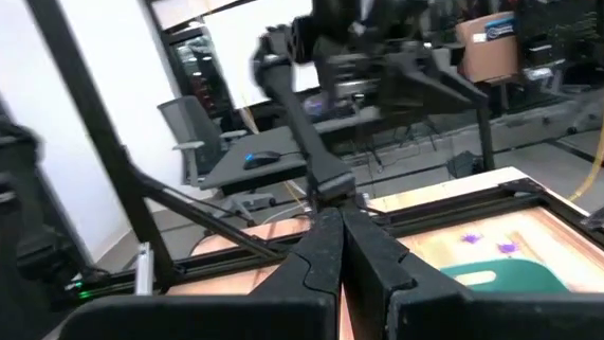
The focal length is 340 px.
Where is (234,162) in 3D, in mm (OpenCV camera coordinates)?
(-238, -27, 1216)

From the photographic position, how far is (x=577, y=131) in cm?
277.5

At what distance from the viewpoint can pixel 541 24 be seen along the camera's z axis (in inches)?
70.04

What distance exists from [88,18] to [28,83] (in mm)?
830

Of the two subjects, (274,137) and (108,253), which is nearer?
(274,137)

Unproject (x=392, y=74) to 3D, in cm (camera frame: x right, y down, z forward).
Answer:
(8.3, -8.7, 30.7)

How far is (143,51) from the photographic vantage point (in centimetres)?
326.2

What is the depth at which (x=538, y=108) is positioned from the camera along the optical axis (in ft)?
10.791

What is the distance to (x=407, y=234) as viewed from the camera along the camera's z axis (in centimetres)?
62.6

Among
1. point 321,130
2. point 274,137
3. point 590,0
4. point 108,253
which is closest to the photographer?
point 321,130

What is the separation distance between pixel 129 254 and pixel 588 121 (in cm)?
407.8

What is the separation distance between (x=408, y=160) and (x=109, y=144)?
9.530 ft

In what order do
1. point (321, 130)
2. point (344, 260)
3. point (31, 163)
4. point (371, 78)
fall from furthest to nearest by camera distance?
point (321, 130), point (31, 163), point (371, 78), point (344, 260)

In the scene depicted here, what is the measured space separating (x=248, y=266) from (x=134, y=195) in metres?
0.249

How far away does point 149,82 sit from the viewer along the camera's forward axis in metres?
3.290

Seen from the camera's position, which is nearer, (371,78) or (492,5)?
(371,78)

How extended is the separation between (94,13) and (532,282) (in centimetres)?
348.2

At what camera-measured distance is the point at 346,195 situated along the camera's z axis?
0.623 metres

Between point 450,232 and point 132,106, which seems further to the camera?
point 132,106

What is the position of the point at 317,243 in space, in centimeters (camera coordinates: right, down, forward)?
(0.4, 1.6, 7.8)

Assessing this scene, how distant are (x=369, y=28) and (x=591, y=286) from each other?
41.6 cm

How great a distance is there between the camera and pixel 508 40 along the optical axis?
191.4cm

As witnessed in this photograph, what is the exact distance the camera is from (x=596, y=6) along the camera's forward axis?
1769mm
